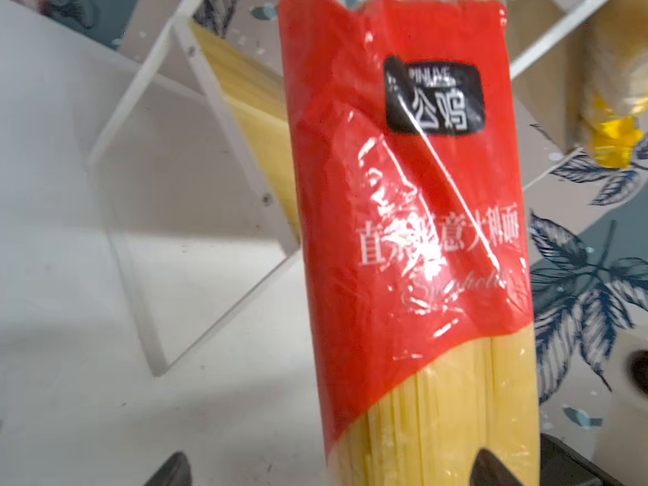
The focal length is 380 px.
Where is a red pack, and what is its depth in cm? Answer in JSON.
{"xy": [393, 71], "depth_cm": 11.2}
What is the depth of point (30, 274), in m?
0.263
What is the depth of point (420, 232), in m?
0.116
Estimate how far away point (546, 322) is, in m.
0.702
